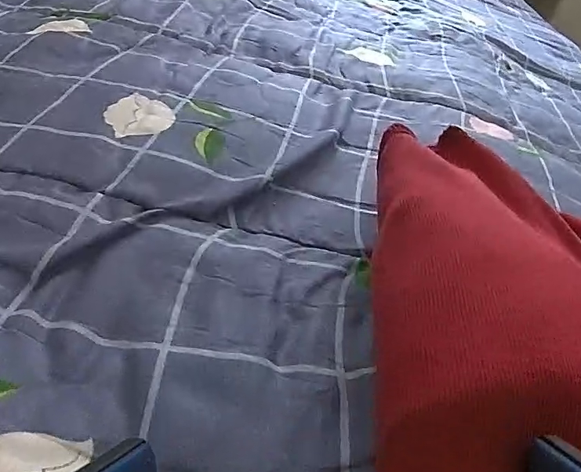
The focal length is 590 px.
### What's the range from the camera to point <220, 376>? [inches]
Point <220, 376> sits about 8.0 in away.

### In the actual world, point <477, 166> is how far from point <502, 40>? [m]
That's roughly 0.601 m.

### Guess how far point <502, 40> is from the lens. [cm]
It's 79.2 cm away.

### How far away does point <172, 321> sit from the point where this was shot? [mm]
I'd say 219 mm.

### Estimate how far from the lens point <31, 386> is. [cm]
Close to 17.8 cm.

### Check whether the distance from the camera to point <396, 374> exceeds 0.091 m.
yep

